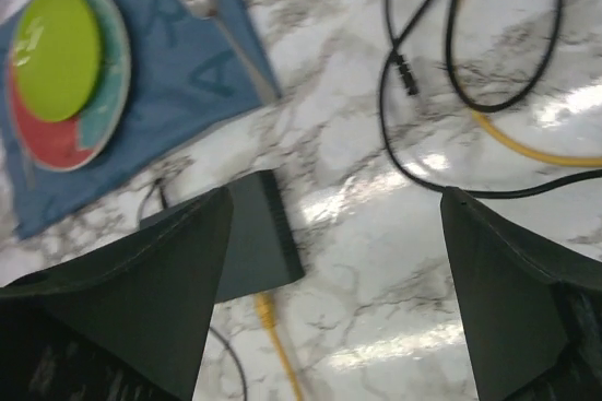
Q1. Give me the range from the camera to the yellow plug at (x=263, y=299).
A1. 0.375 m

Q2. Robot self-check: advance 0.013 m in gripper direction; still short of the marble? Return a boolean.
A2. true

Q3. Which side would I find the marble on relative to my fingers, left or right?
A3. right

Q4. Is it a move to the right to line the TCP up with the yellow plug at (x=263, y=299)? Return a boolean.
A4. false

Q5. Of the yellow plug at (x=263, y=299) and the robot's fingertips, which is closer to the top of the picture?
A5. the robot's fingertips

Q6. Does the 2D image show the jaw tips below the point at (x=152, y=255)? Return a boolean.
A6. false

